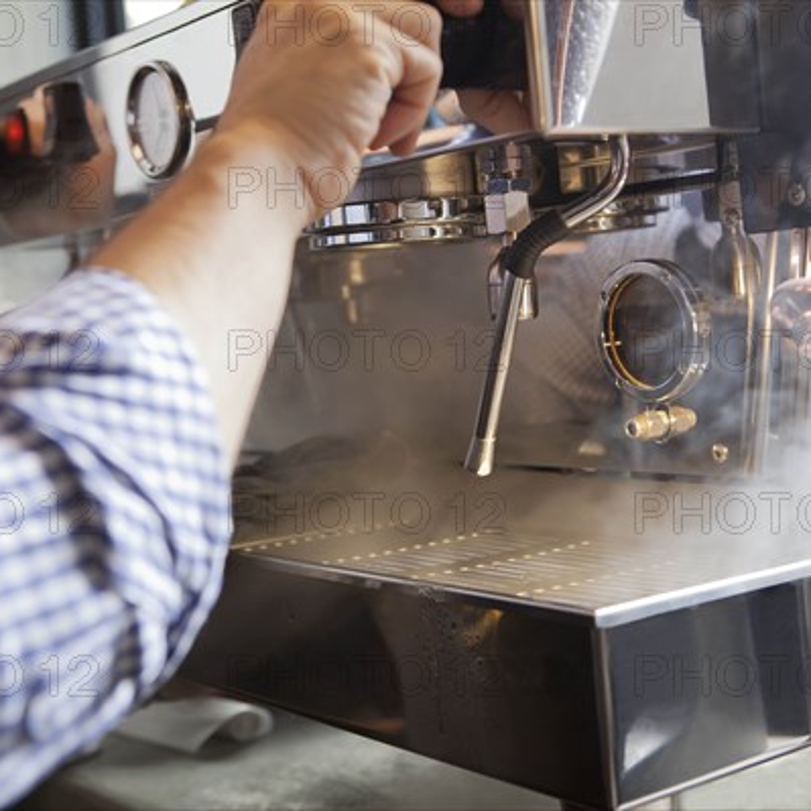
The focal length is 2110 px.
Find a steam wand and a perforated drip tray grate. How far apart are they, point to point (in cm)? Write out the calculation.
Steam wand: pixel (515, 295), depth: about 115.6 cm
Perforated drip tray grate: pixel (557, 564), depth: about 116.0 cm
Gap across the image: about 14.9 cm
Depth gap = 116.0 - 115.6 = 0.4 cm
Total distance = sqrt(gap across the image^2 + depth gap^2) = sqrt(14.9^2 + 0.4^2) = 14.9 cm
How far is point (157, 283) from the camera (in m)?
0.812
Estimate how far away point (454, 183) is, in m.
1.244
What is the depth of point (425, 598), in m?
1.116
